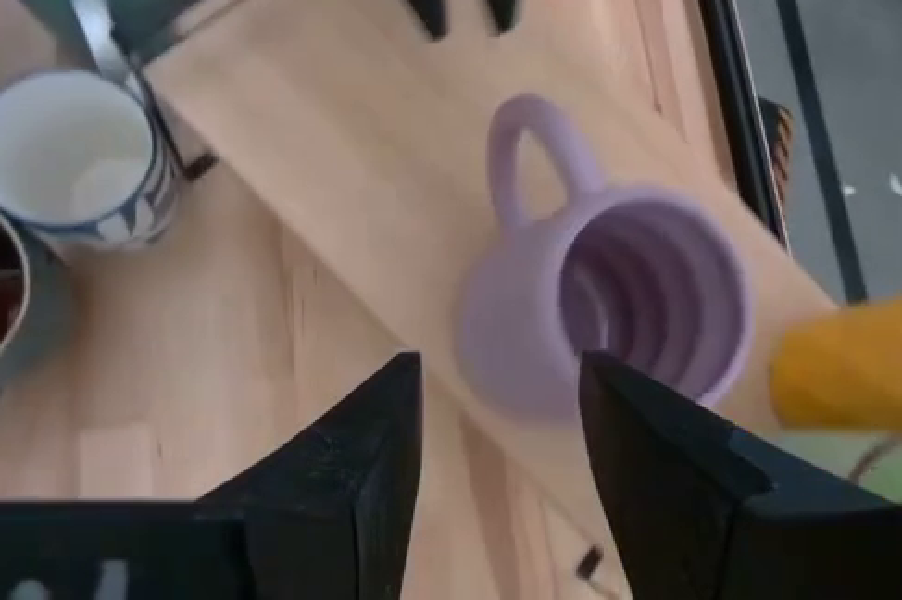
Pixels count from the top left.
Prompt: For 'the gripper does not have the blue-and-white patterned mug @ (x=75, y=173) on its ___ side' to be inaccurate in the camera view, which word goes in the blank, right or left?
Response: Left.

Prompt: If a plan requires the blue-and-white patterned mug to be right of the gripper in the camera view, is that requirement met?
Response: No.

